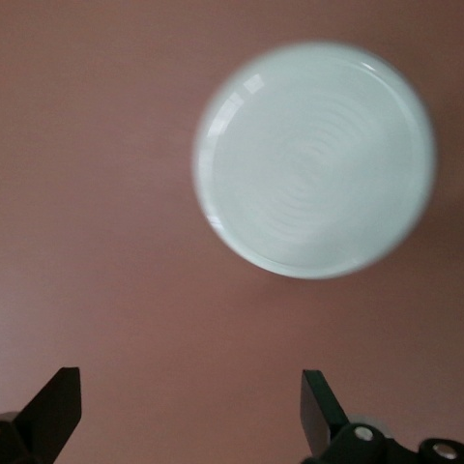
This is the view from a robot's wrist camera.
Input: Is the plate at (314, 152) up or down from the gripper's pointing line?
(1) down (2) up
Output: 2
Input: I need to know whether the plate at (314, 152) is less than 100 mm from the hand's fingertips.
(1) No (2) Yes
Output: 1
